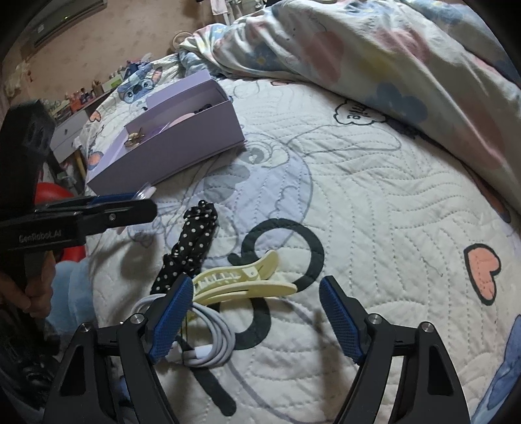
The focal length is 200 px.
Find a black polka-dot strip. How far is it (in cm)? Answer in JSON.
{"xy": [189, 252], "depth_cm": 15.2}
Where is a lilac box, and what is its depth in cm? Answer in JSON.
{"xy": [208, 133], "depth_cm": 21.1}
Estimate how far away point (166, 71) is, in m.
0.68
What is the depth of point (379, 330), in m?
0.06
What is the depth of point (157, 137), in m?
0.19
